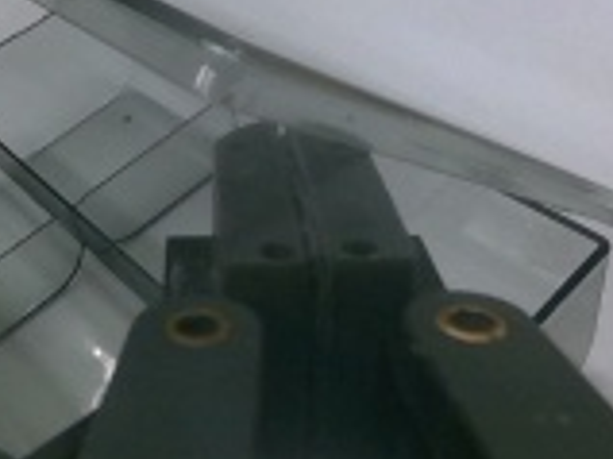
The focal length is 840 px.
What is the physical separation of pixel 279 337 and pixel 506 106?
0.202 m

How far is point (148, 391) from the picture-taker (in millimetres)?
63

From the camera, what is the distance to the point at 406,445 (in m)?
0.077

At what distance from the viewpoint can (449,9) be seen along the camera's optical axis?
30.3cm

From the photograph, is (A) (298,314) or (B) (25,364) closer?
(A) (298,314)

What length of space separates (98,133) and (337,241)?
0.714 feet

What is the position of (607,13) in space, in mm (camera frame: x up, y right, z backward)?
(73, 100, -288)

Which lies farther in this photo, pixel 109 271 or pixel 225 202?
pixel 109 271

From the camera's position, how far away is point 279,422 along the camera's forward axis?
8.2 centimetres

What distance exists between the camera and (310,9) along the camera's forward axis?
0.316 metres

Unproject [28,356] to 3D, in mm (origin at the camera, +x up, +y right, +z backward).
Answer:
(-35, -76, -226)

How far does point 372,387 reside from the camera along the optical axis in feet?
0.273

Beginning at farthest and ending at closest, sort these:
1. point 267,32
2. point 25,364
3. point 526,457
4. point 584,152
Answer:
1. point 267,32
2. point 584,152
3. point 25,364
4. point 526,457

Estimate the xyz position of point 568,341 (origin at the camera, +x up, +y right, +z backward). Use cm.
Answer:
(-2.2, 5.1, -17.8)

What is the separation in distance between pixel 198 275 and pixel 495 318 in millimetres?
31

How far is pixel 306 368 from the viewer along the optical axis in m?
0.082

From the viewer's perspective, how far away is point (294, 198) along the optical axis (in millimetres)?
92

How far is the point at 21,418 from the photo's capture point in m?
0.213

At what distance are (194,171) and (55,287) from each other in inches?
2.11

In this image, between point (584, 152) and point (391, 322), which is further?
point (584, 152)

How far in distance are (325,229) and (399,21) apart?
233 millimetres

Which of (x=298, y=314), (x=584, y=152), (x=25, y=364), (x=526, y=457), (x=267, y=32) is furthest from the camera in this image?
(x=267, y=32)

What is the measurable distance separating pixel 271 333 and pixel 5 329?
173 mm
